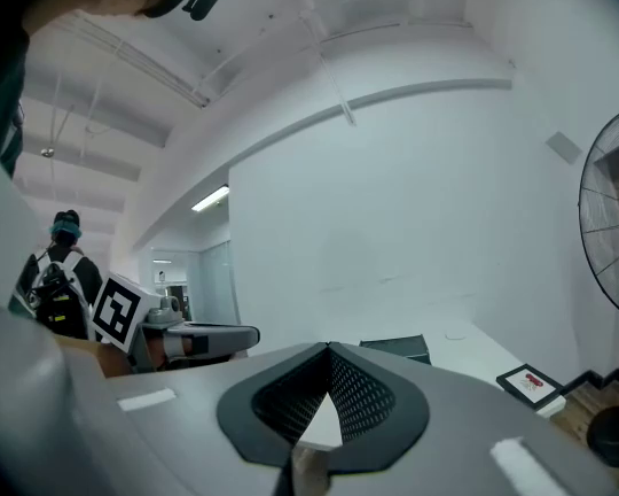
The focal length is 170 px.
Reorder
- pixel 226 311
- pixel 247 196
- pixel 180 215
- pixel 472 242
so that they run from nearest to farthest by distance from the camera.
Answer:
pixel 472 242 → pixel 247 196 → pixel 180 215 → pixel 226 311

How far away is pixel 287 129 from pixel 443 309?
1.383 m

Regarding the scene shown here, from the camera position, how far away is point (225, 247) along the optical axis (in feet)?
12.250

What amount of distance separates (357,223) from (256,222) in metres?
0.645

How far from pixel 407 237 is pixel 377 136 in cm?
58.6

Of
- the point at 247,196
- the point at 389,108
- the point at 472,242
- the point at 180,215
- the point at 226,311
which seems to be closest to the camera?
the point at 472,242

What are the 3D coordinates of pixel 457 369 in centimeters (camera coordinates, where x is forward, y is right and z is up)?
(33.0, 43.4, -35.8)

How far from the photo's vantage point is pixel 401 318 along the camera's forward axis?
0.697 metres

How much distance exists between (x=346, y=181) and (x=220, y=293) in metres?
3.882

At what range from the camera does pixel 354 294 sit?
80.6 cm

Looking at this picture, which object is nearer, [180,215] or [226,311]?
[180,215]

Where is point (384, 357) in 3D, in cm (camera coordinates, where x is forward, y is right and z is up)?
(7.6, 3.9, -5.8)

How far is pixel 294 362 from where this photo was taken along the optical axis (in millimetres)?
79

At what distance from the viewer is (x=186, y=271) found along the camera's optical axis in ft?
12.976

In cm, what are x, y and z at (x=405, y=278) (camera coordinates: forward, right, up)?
(71.2, 43.8, -13.7)

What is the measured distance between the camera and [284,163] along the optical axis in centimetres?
106.5

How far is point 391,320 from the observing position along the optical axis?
2.351ft

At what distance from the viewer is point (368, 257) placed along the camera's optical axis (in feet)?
2.609

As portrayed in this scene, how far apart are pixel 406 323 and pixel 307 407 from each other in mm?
803

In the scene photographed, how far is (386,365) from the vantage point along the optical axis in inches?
2.61

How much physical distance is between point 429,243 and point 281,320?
89.4 cm

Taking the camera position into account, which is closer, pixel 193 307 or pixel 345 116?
pixel 345 116
